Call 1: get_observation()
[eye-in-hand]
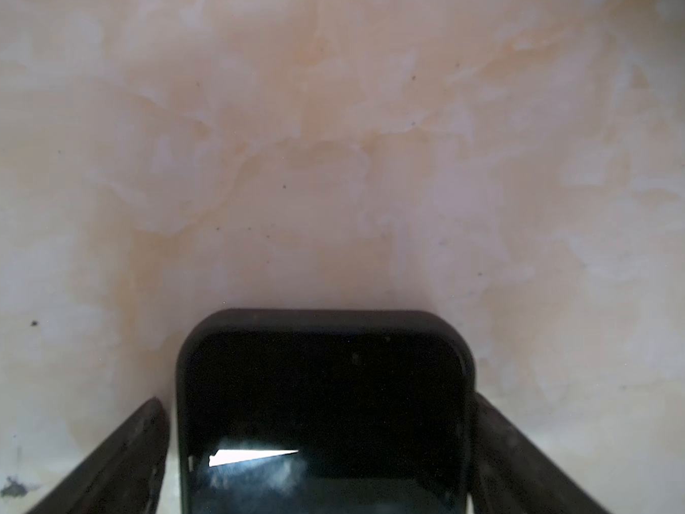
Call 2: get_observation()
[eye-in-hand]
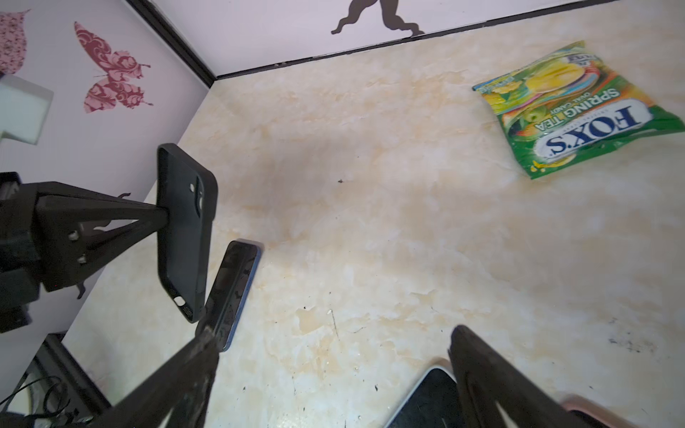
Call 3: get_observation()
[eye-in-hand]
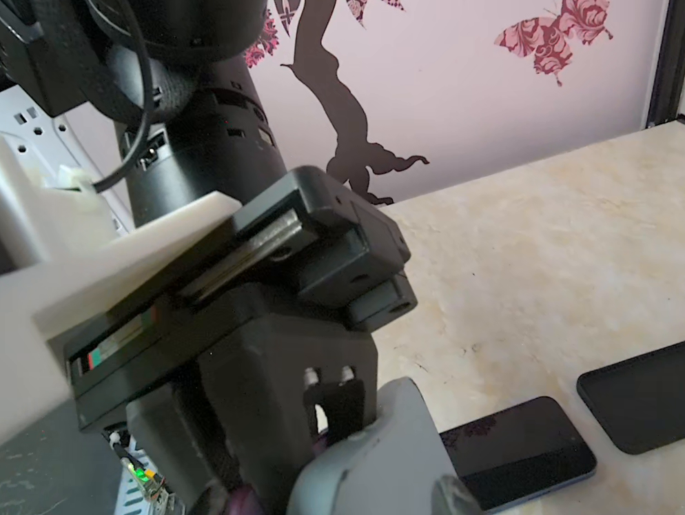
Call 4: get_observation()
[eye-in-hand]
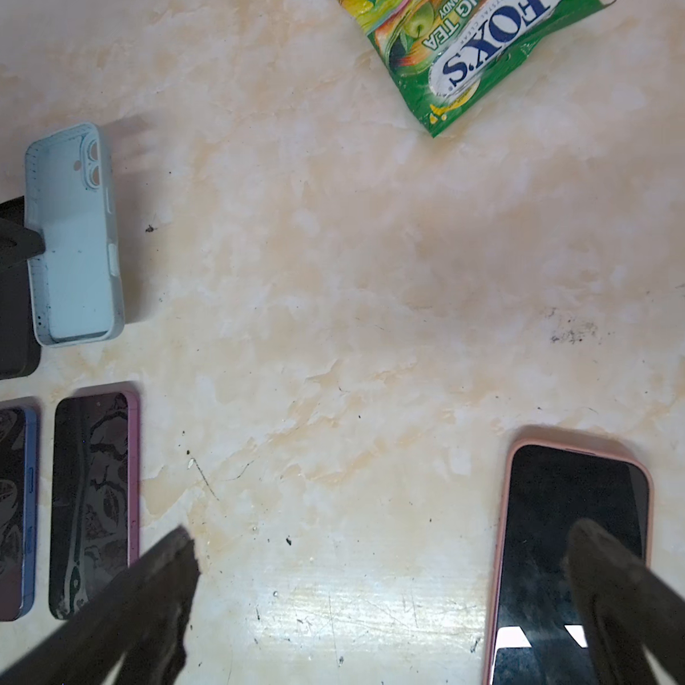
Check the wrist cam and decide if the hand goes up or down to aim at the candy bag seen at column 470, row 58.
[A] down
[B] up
[B]

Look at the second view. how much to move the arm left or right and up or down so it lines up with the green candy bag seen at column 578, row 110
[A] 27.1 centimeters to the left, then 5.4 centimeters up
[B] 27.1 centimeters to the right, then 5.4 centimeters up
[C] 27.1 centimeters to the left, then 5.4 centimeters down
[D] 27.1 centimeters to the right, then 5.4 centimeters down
[B]

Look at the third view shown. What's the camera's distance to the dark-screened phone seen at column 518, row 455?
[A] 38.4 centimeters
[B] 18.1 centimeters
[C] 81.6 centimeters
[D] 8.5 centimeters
[A]

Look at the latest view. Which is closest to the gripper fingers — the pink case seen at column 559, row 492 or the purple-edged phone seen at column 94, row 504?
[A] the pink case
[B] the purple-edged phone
[A]

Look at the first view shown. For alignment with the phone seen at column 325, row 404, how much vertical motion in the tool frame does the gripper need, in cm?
0.8 centimeters up

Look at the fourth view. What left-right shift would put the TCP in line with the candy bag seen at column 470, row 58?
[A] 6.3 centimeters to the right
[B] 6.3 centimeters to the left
[A]

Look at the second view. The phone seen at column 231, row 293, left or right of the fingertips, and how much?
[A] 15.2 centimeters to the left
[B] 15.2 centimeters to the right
[A]

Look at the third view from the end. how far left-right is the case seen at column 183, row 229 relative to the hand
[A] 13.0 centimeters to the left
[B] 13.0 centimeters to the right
[A]

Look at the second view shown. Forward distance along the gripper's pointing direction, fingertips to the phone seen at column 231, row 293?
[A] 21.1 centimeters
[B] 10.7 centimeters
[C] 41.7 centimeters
[A]

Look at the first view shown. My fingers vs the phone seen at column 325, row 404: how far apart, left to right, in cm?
0.5 centimeters to the right

